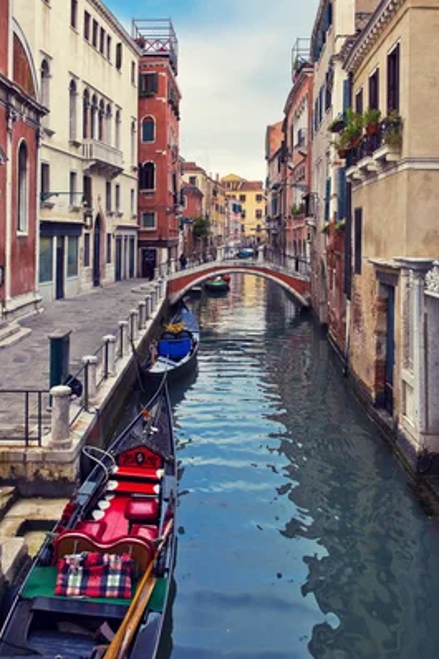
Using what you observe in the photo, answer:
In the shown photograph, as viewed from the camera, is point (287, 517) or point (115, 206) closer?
point (287, 517)

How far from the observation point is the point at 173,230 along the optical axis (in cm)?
3901

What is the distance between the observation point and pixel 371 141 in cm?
1103

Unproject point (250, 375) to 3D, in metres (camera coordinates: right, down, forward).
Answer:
(0.82, 1.16, 17.54)

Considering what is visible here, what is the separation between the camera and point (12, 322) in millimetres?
15140

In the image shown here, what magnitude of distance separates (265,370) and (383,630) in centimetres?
1208

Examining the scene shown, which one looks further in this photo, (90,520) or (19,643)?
(90,520)

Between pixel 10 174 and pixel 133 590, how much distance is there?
1240cm

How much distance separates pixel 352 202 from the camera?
48.1 ft

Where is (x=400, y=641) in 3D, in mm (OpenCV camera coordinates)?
(1552, 2668, 6018)

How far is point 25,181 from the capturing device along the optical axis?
17.4 meters

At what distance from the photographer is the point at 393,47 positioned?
10.1 m

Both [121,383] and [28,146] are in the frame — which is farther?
[28,146]

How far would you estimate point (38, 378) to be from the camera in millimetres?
10355

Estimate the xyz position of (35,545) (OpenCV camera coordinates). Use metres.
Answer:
(-1.72, 2.01, 6.44)

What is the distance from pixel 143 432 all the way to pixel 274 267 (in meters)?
22.0

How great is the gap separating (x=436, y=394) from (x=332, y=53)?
14.0 metres

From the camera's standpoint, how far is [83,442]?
7991mm

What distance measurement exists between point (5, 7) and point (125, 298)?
1076cm

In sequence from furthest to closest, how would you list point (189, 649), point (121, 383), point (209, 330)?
point (209, 330)
point (121, 383)
point (189, 649)

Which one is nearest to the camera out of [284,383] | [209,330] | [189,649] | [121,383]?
[189,649]

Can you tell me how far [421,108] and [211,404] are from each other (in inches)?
303

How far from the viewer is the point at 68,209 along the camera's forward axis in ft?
77.2
